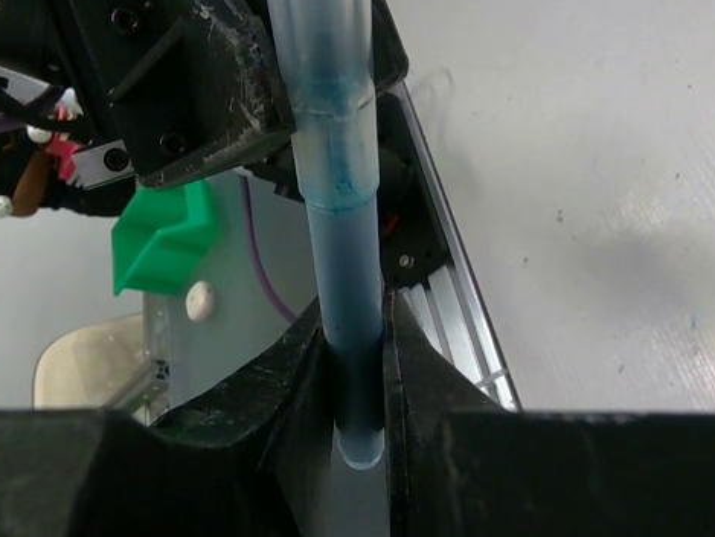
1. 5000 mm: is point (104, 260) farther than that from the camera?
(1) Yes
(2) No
2
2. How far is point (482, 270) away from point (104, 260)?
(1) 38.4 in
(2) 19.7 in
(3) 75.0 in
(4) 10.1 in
3
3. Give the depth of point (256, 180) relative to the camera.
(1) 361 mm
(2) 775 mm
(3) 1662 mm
2
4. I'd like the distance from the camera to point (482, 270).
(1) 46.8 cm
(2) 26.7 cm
1
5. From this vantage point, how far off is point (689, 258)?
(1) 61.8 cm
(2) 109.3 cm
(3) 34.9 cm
3
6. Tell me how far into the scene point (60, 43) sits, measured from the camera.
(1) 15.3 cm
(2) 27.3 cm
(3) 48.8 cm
1
